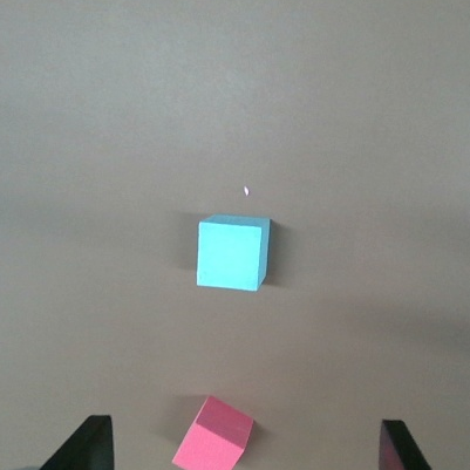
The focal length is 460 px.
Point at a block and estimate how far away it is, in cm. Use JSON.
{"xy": [216, 441], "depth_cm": 48.4}
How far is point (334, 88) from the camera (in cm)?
43.1
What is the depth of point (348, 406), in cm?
51.7
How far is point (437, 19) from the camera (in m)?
0.406
